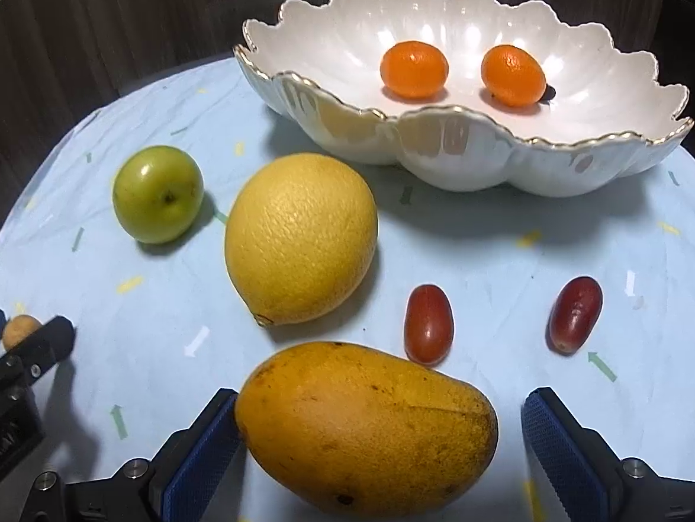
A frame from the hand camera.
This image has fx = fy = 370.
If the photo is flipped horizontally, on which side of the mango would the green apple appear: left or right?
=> right
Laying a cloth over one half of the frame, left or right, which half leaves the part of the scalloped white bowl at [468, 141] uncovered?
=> left
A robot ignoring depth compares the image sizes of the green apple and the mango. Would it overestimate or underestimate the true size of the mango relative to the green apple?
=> overestimate
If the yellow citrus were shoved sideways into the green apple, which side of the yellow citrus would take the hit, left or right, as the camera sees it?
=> left
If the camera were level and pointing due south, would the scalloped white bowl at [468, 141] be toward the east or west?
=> west
